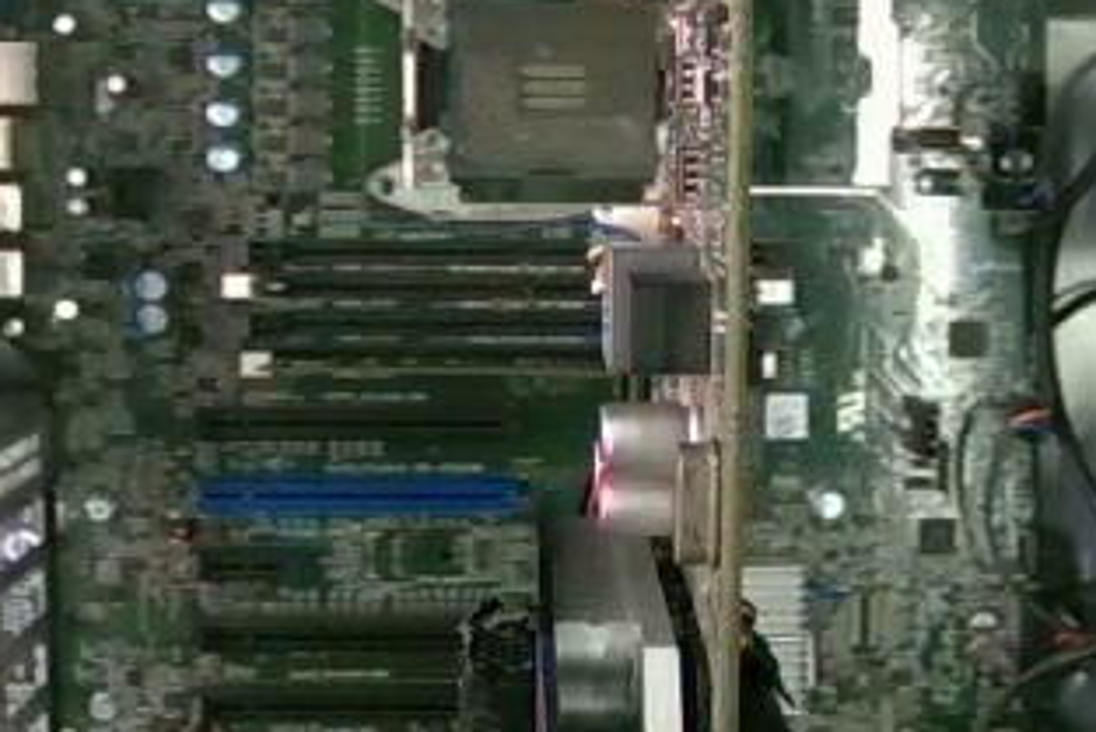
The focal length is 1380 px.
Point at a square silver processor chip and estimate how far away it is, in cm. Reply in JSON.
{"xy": [551, 78], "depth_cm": 39.1}
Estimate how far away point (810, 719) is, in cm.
40.1
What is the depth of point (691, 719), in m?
0.119
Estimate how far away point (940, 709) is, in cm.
40.5
